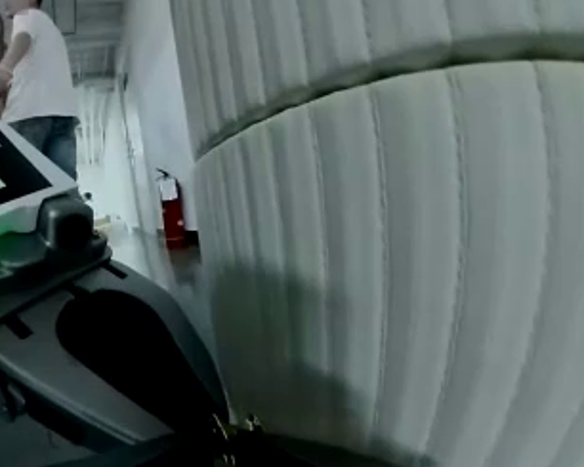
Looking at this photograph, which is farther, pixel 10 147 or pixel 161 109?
pixel 161 109

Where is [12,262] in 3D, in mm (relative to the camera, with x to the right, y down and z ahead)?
(-124, 7, 93)

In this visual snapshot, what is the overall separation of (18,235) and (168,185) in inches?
62.63

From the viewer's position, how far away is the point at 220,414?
0.114 meters

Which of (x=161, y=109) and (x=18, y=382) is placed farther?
(x=161, y=109)

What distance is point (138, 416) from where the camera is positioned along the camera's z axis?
88 millimetres

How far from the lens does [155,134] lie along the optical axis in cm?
198.6

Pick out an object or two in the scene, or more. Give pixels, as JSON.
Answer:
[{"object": "person", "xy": [35, 60]}]

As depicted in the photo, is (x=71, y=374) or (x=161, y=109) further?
(x=161, y=109)

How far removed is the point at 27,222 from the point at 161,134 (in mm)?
2038

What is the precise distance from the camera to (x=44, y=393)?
72 millimetres

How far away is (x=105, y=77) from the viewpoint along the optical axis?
3360mm

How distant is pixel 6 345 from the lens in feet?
0.243

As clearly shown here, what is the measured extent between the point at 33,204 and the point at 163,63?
1.986 meters

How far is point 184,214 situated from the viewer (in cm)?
164.3

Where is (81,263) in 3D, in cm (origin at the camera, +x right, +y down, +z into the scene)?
(-11.4, 1.2, 13.1)

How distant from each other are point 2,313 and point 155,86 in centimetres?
220.5

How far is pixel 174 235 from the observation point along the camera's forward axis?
63.30 inches
